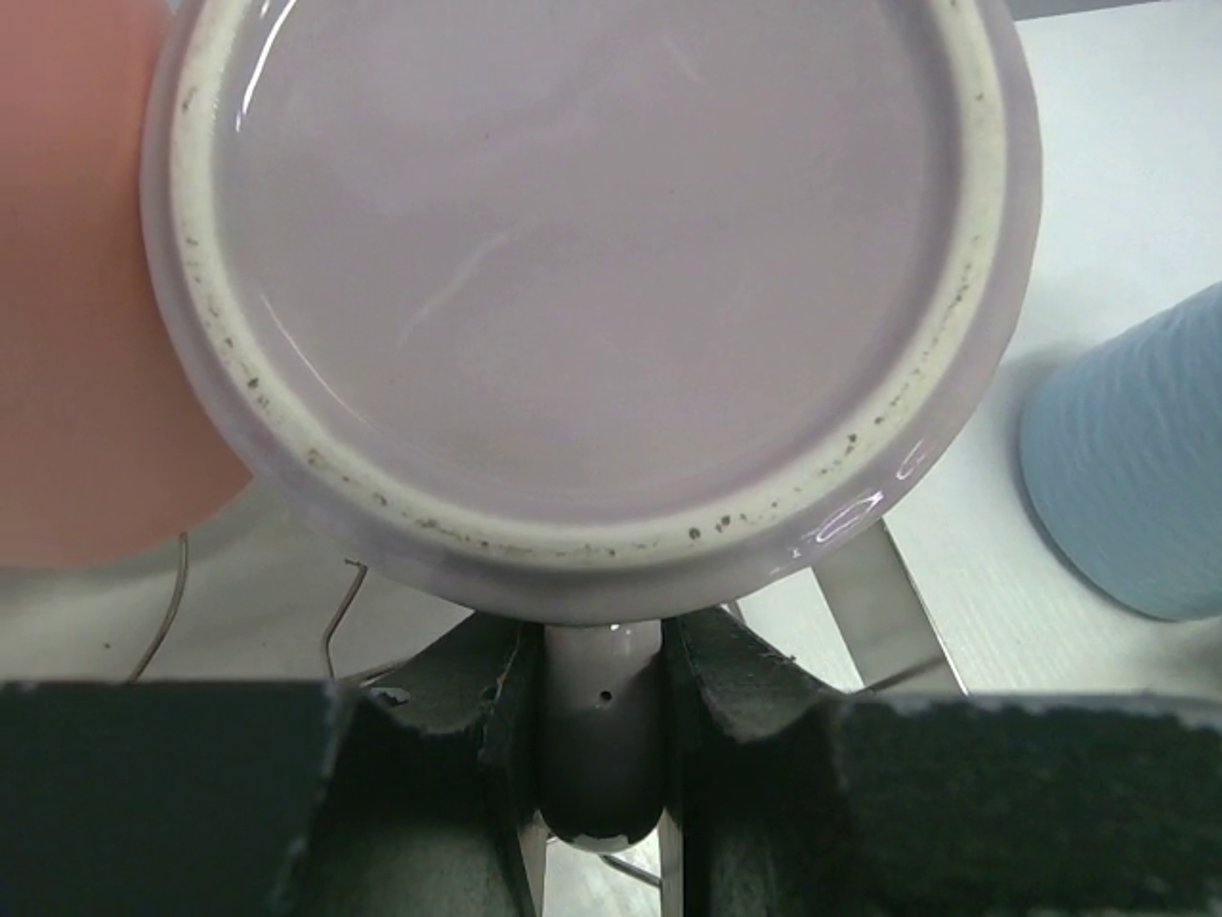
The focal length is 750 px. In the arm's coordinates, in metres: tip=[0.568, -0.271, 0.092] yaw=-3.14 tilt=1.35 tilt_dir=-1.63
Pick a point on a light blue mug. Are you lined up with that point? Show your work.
Light blue mug: pixel (1121, 430)
Spot straight below the gripper: (612, 556)
Offset right in the picture ≈ 0.169 m
Offset up in the picture ≈ 0.067 m
Picture right, in the arm's axes = (cos(yaw), sin(yaw)) = (cos(-3.14), sin(-3.14)) = (-1.000, -0.002)
Picture up, in the arm's axes = (-sin(yaw), cos(yaw)) = (0.002, -1.000)
Move = offset right × picture right + offset up × picture up = 0.169 × (-1.000, -0.002) + 0.067 × (0.002, -1.000) = (-0.169, -0.067) m
Goal = tip + move = (0.568, -0.271) + (-0.169, -0.067) = (0.399, -0.338) m
Distance to move = √((-0.169)² + (-0.067)²) = 0.182 m
Lined up (within 0.02 m)? 0.182 ≥ 0.02, so no
